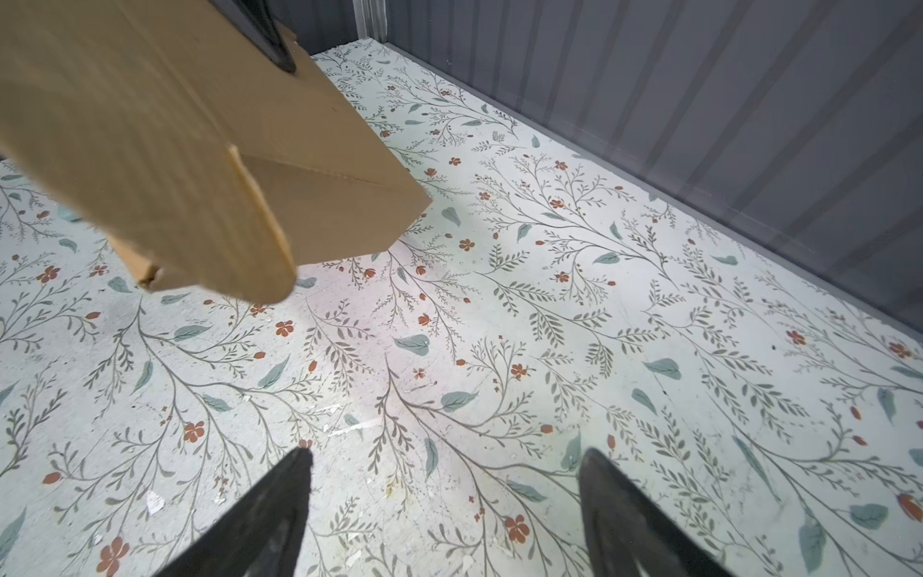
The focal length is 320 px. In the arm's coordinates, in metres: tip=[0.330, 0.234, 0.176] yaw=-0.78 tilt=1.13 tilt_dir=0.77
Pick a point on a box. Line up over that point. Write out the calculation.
Box: at (150, 125)
Spot straight below the gripper: (435, 518)
Gap right in the picture ≈ -0.068 m
Gap up in the picture ≈ 0.048 m
Picture right, in the arm's axes = (cos(yaw), sin(yaw)) = (cos(-0.78), sin(-0.78)) = (0.711, -0.703)
Picture up, in the arm's axes = (-sin(yaw), cos(yaw)) = (0.703, 0.711)
Move = gap right * picture right + gap up * picture up = -0.068 * (0.711, -0.703) + 0.048 * (0.703, 0.711) = (-0.015, 0.082) m
Goal = tip + move = (0.330, 0.234) + (-0.015, 0.082) = (0.315, 0.316) m
Length of the move = sqrt((-0.015)^2 + 0.082^2) = 0.083 m
Lined up before the move (within 0.02 m)? 0.083 >= 0.02, so no
